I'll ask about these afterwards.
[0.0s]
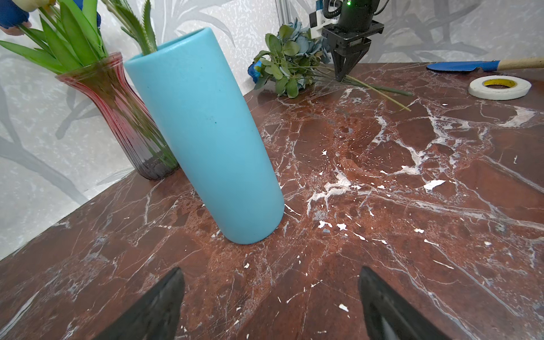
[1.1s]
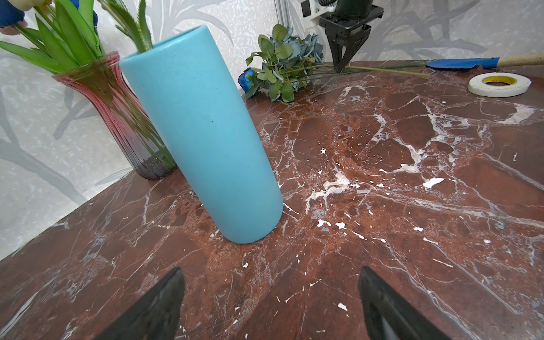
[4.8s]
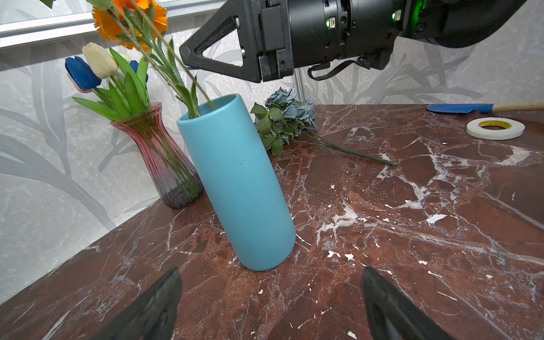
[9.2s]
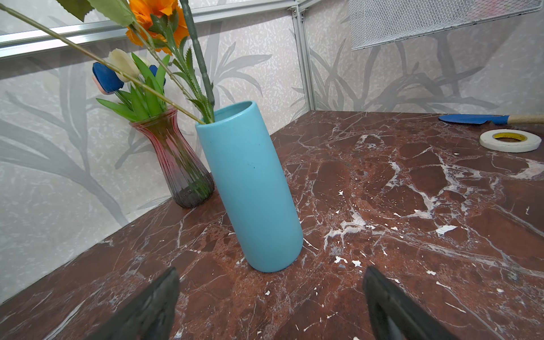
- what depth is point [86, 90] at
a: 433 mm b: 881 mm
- a: 433 mm
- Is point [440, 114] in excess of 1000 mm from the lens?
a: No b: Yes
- a: No
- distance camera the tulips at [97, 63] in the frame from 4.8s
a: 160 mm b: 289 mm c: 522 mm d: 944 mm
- b: 289 mm
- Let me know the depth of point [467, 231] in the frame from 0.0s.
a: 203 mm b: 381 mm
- a: 203 mm
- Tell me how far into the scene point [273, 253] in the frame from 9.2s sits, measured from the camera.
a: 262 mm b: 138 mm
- a: 262 mm
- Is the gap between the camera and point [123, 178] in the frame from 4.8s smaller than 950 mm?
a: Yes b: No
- a: Yes
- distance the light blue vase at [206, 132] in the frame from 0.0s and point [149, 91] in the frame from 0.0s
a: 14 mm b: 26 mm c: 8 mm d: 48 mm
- d: 48 mm
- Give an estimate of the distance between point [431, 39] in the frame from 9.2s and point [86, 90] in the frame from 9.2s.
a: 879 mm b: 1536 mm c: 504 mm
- a: 879 mm
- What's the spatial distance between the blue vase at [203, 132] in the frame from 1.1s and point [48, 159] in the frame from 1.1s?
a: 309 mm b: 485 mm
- b: 485 mm
